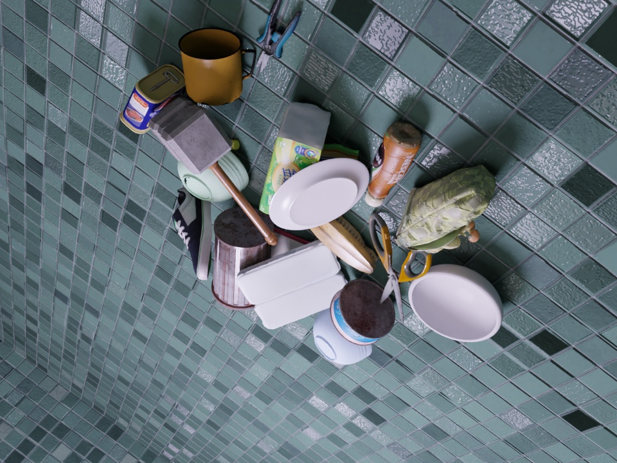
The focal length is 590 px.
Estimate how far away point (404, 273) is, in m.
1.094
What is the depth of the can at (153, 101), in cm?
109.6
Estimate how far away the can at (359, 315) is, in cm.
120.2
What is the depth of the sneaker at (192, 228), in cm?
120.6
